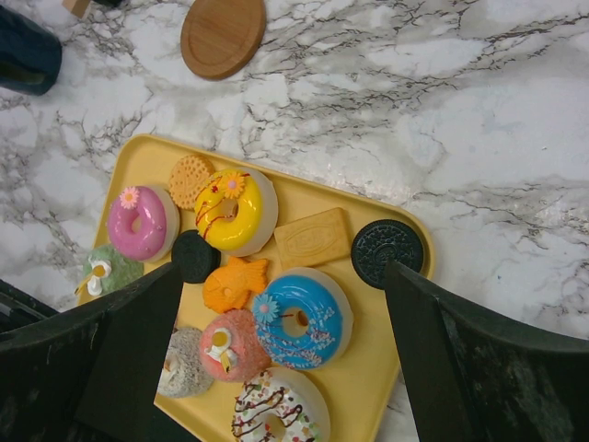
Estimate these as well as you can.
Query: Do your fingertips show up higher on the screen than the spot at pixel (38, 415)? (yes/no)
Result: yes
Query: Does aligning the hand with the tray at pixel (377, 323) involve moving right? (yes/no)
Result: yes
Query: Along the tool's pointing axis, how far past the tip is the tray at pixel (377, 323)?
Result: 2.3 cm
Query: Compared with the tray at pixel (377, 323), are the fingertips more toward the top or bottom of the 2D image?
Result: top
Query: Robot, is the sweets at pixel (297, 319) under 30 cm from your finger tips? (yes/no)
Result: yes
